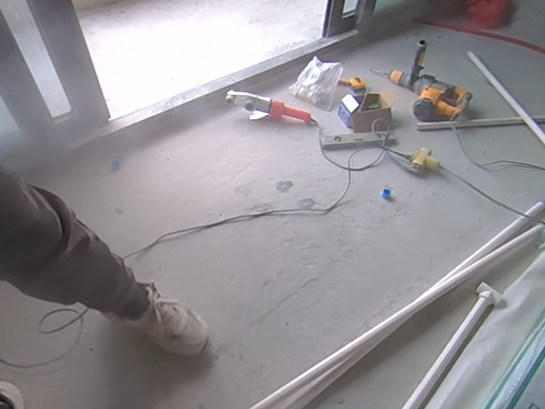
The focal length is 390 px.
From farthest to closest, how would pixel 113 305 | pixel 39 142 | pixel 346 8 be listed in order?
pixel 346 8 → pixel 39 142 → pixel 113 305

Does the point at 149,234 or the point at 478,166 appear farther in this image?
the point at 478,166

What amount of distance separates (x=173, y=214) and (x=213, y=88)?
1.945 feet

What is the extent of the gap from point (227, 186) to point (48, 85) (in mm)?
624

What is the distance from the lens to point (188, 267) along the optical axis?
1128 mm

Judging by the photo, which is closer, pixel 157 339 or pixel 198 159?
pixel 157 339

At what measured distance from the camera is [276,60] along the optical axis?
170.4cm

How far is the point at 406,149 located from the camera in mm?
1541

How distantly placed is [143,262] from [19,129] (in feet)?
1.828

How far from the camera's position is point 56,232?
569mm

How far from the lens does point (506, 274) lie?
114.8 centimetres

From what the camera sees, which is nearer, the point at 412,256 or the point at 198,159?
the point at 412,256

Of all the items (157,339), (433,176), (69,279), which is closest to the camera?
(69,279)

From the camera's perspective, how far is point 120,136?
1.378 metres

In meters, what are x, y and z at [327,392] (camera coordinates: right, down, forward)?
(0.131, 0.451, 0.923)

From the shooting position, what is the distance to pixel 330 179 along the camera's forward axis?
1.368 meters

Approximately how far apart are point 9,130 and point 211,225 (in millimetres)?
655

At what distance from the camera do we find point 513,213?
4.282 ft

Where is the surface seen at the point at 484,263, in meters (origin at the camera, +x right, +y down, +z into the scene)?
(0.641, 0.178, 1.163)

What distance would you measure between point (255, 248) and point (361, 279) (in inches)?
12.82

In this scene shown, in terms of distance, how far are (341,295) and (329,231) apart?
21.8 cm

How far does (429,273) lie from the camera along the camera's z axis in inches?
44.74

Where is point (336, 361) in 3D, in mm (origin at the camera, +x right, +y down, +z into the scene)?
(160, 390, 956)
